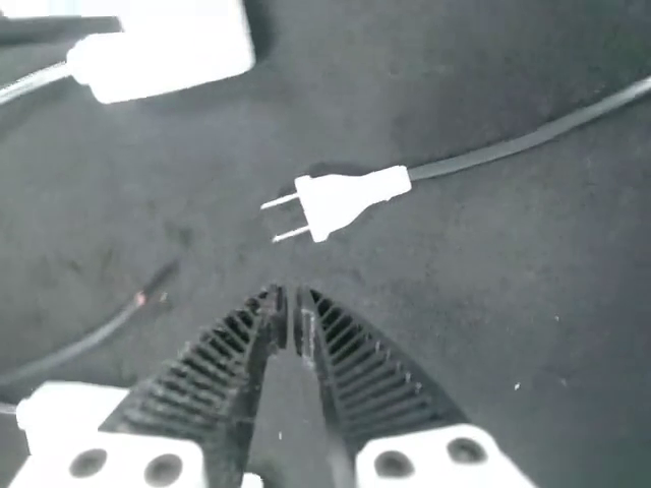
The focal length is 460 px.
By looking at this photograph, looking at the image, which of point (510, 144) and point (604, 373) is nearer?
point (510, 144)

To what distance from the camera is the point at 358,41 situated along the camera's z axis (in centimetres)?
15.4

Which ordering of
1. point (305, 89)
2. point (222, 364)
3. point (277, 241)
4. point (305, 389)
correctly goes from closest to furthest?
point (222, 364) < point (305, 89) < point (277, 241) < point (305, 389)

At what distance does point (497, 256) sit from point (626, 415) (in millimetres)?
100

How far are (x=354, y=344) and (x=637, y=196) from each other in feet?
0.422

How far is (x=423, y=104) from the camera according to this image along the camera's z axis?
6.31 inches

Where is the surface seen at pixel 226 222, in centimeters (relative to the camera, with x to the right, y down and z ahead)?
(-3.7, -0.6, 18.1)

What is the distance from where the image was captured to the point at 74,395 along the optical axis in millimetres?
215

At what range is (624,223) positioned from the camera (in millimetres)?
171

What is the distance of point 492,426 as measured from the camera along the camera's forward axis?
21.0 cm

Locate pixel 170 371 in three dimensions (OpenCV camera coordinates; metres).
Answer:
(-0.030, 0.027, 0.094)

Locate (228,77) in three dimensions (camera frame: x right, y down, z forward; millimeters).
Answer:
(-32, -55, 161)

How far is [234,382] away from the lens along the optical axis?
0.304ft

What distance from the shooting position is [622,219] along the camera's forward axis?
0.170 m

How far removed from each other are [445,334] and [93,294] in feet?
0.491

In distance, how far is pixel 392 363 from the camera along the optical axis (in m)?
0.098

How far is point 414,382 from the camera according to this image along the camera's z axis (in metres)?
0.093

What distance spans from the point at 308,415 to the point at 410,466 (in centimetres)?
15.0

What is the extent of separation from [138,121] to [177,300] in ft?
0.244

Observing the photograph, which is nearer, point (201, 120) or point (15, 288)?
point (201, 120)

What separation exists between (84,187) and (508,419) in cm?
20.4

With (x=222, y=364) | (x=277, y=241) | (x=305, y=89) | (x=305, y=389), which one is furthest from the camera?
(x=305, y=389)
